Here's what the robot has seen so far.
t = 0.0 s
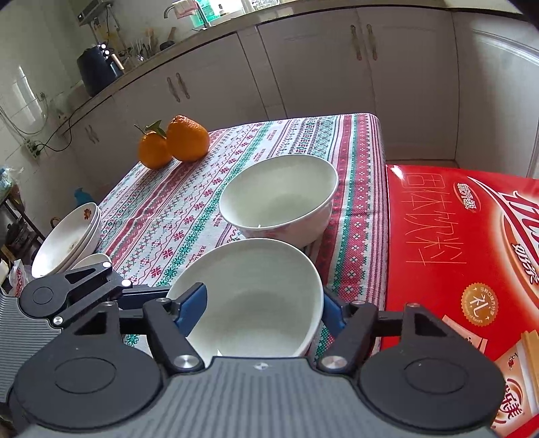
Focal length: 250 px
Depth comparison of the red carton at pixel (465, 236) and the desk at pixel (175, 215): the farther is the desk.
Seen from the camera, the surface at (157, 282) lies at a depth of 265 millimeters.
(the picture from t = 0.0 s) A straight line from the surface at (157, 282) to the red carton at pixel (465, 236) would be 335 millimeters long.
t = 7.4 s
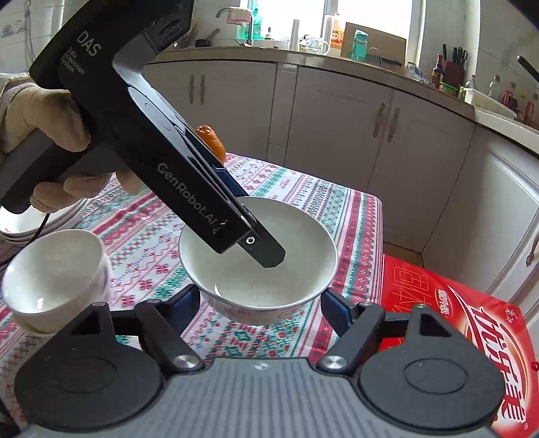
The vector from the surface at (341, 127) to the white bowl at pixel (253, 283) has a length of 927 millimeters.
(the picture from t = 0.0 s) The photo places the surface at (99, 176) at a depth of 1675 millimeters.
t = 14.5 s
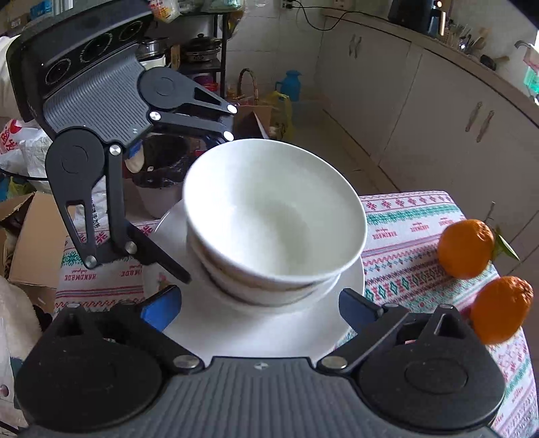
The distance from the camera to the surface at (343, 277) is 208 millimeters.
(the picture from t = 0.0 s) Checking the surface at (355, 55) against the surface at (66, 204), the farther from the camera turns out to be the surface at (66, 204).
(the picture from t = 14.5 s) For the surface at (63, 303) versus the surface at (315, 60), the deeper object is the surface at (315, 60).
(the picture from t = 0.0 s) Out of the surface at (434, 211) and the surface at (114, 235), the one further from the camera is the surface at (114, 235).
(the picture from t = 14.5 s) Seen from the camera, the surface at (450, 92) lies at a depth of 647 millimeters.
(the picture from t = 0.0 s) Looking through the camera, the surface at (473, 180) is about 227 millimeters away.
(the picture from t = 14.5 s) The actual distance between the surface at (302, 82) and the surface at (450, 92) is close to 1095 millimeters.
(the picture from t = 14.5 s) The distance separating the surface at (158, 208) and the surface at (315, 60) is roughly 1438 millimeters.
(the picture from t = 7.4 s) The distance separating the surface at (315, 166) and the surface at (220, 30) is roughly 1126 millimeters.
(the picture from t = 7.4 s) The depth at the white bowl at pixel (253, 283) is 176 millimeters.
